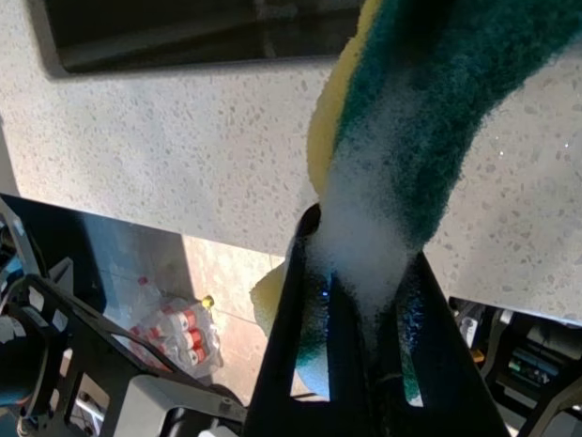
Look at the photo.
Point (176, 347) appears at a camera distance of 207.3 cm.
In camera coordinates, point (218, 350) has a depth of 202.1 cm.
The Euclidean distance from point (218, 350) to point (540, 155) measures 188.7 cm.
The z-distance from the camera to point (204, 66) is 33.4 cm.
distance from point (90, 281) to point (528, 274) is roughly 233.0 cm
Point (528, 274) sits 23.9 cm from the camera.
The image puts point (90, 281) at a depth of 238.5 cm.
